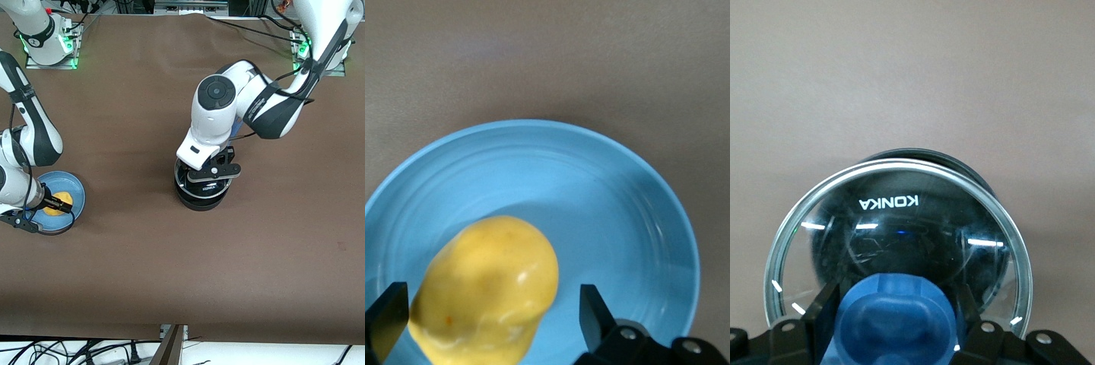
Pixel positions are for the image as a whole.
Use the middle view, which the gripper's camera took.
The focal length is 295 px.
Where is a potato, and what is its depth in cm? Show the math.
Pixel: (487, 289)
Edge pixels: (429, 267), (539, 324)
Size in the image = sqrt((539 - 429)^2 + (324 - 267)^2) = 124 px
Actual size ≈ 6.3 cm
Depth = focal length * actual size / size in the image = 295 * 6.3 / 124 = 15.0 cm
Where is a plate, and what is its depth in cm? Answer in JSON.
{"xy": [575, 190], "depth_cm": 17.6}
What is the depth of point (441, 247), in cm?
17.8
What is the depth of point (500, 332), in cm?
13.7
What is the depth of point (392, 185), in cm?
15.7
